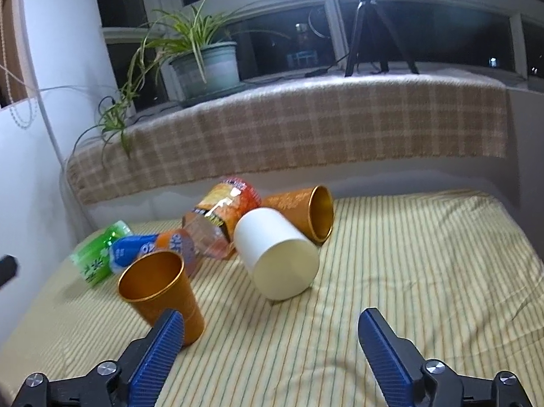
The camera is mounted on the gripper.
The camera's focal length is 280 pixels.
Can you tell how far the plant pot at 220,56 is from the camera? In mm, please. ~460 millimeters
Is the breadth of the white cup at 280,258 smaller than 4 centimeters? no
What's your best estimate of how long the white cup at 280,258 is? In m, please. ~0.11 meters
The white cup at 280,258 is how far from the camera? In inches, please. ~11 inches
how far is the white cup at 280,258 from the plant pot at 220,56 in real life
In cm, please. ~44 centimeters
